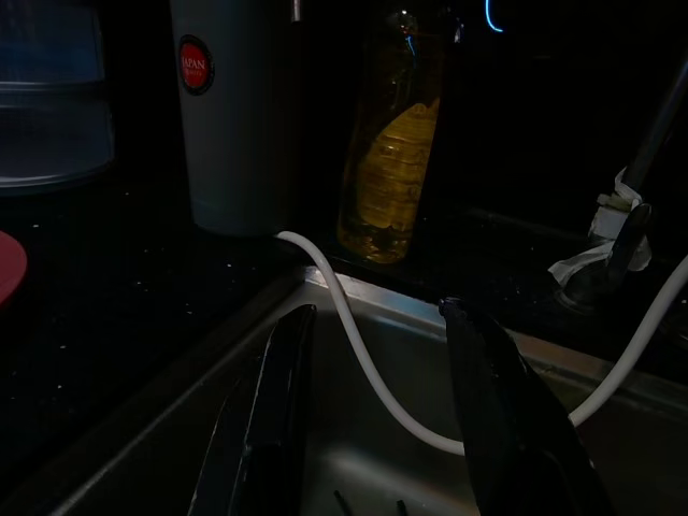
> Determine the additional camera distance of point 22,264 over point 471,348. Use a full sentence.
The additional distance from the camera to point 22,264, beyond point 471,348, is 217 mm.
> Find the real distance, not the image one, between point 18,246 and point 375,370. Use a full sentence.
Point 375,370 lies at a distance from point 18,246 of about 299 mm.
> Calculate the distance from point 22,264 to point 471,348. Use a full sentence.
Point 22,264 and point 471,348 are 334 mm apart.
> Looking at this photo, what's the depth of point 83,464? Use a full sentence.
Measured from the camera, point 83,464 is 239 mm away.
> how far between point 649,161 and point 83,464
Use a full sentence.
Going straight from point 649,161 to point 83,464 covers 434 mm.
> Check the photo: how much farther is point 86,128 than point 649,161? Use a full sentence.
The depth of point 86,128 exceeds that of point 649,161 by 168 mm.
